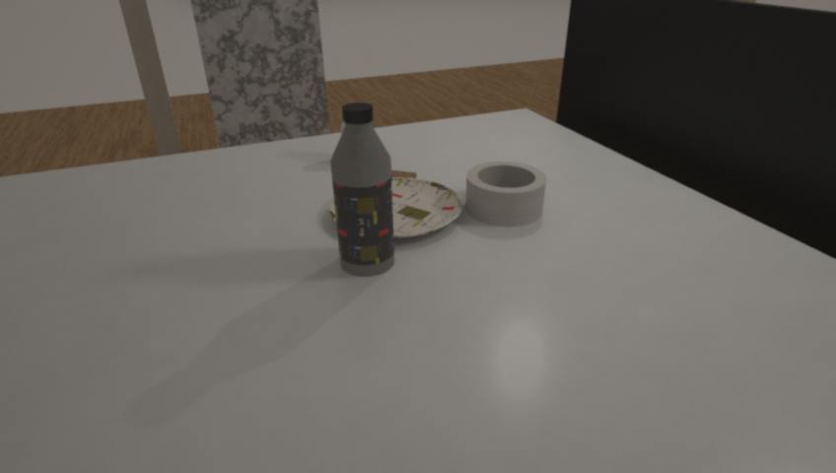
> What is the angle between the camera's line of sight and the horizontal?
30 degrees
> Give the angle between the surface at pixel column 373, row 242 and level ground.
90 degrees
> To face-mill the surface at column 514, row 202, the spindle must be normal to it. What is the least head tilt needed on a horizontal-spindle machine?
0 degrees
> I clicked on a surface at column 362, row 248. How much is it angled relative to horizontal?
90 degrees
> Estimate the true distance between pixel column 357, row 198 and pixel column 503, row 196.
8 inches
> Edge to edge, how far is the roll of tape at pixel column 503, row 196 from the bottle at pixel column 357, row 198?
5 inches
